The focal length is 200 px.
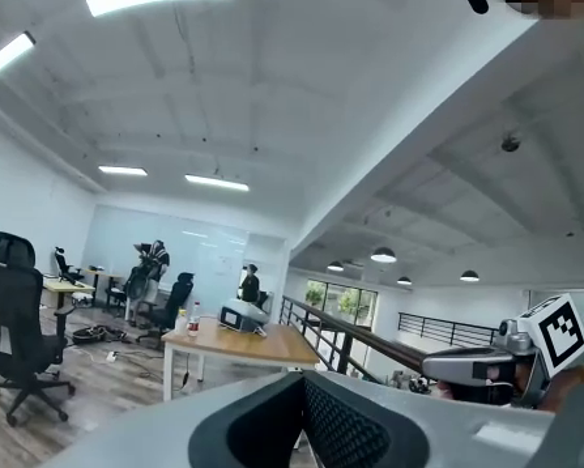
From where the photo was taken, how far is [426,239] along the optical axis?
5.551 metres

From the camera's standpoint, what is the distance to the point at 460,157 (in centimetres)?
269.9

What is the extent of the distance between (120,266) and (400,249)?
27.266 ft

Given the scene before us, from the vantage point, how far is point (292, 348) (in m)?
1.276

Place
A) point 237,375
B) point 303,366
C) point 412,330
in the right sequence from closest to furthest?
point 303,366 → point 237,375 → point 412,330

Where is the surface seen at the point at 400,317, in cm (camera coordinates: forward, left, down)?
(721.1, -464.9, 342.1)

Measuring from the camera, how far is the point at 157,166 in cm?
478.7

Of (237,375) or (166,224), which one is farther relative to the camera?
(166,224)

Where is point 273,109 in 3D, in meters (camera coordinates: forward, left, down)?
(3.026, 0.303, -2.015)

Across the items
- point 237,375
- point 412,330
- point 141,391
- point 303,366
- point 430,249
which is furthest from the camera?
point 412,330

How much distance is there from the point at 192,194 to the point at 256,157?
193.3 centimetres

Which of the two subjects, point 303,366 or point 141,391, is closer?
point 303,366

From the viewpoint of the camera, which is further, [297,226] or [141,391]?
[297,226]

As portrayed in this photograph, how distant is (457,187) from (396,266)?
16.354ft

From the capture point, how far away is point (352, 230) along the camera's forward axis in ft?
19.127

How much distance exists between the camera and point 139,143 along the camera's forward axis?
12.763 feet

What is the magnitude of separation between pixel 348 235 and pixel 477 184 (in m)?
3.904

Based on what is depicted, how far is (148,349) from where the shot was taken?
208.9 centimetres

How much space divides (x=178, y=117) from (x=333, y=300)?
6863 mm

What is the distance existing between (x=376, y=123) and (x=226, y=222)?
13.174ft

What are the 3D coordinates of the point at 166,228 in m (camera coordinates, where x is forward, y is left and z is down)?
(4.511, 3.079, -0.232)

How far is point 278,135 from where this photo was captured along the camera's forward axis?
3.576 metres

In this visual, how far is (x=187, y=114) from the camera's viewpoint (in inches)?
127.87
